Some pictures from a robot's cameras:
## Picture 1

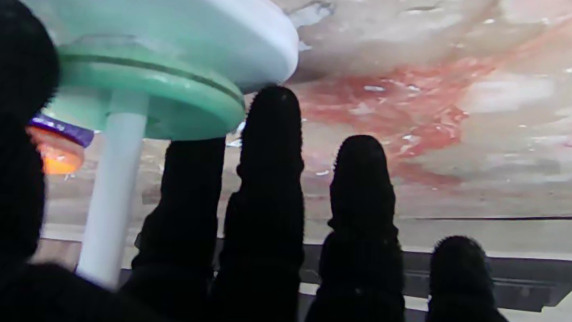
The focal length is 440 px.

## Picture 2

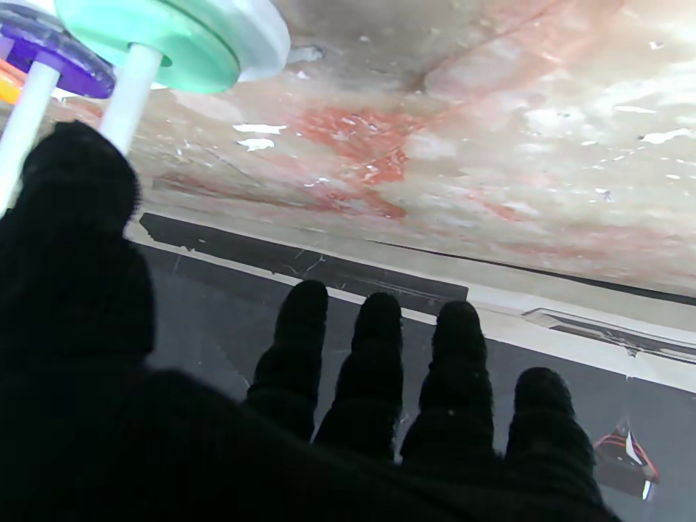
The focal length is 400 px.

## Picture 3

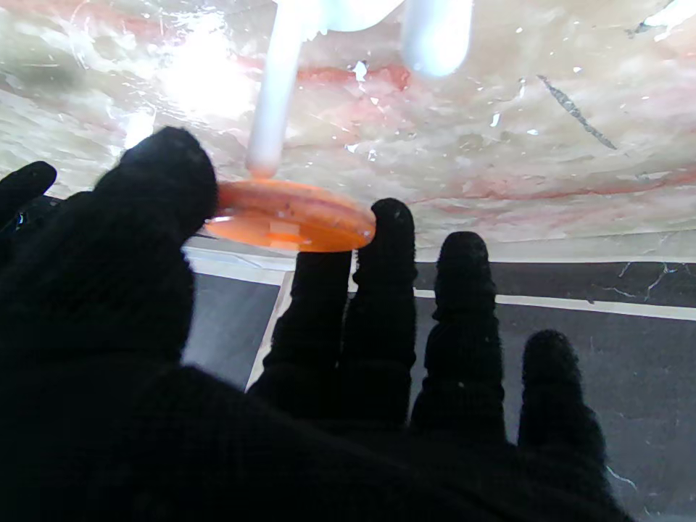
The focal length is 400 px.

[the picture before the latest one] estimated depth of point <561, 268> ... 46.8 centimetres
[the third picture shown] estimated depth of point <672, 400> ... 36.3 centimetres
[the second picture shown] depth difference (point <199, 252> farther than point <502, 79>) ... 52.9 centimetres
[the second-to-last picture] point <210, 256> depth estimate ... 67.5 centimetres
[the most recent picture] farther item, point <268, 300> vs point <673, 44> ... point <268, 300>
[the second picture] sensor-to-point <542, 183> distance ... 23.8 centimetres
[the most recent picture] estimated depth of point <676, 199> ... 35.2 centimetres
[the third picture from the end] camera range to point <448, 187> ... 35.8 centimetres
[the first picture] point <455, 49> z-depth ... 14.6 centimetres
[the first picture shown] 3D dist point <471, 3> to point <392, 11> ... 2.0 centimetres
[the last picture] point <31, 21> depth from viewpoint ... 21.7 centimetres
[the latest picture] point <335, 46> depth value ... 21.0 centimetres
